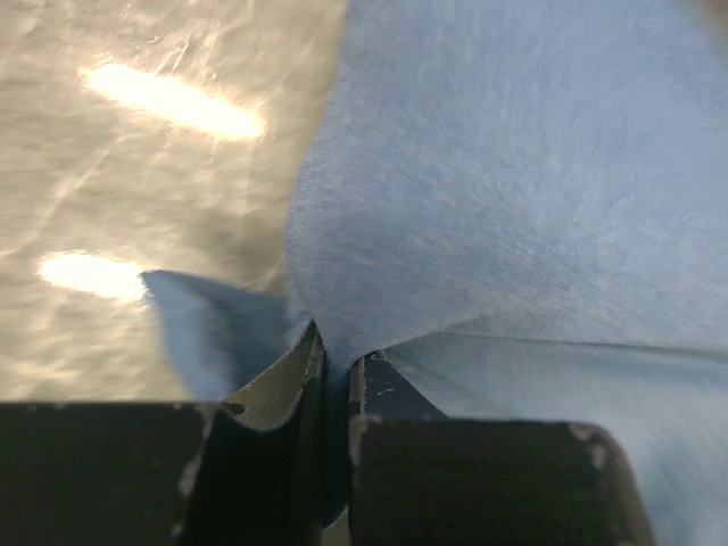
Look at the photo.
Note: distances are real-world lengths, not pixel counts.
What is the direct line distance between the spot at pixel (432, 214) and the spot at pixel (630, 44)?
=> 19.2 cm
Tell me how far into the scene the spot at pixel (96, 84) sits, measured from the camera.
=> 27.0 cm
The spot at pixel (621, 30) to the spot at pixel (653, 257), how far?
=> 15.9 cm
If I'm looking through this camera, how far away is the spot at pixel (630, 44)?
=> 30.6 cm
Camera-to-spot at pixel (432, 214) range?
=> 27.2 cm
